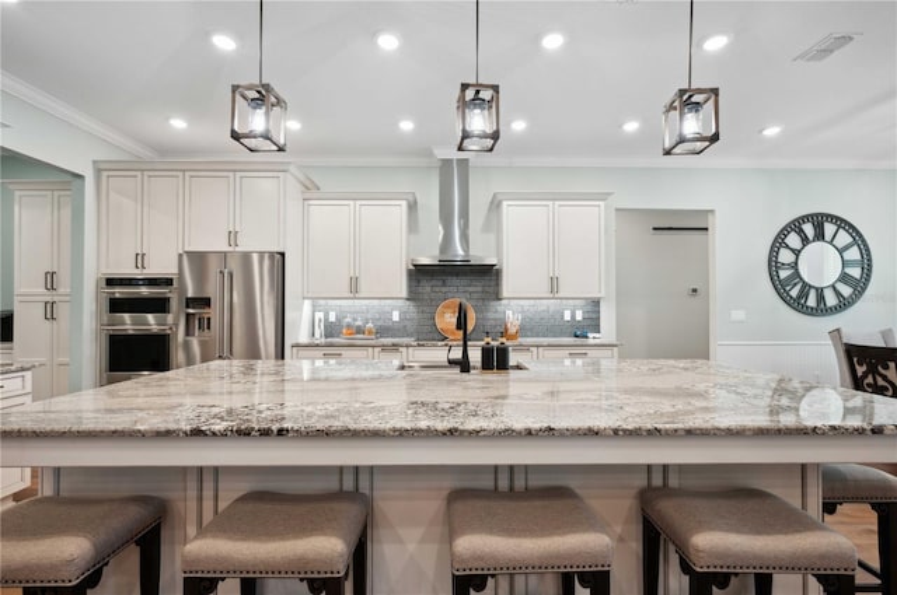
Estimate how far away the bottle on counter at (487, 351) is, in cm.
233.8
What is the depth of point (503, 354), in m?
2.332
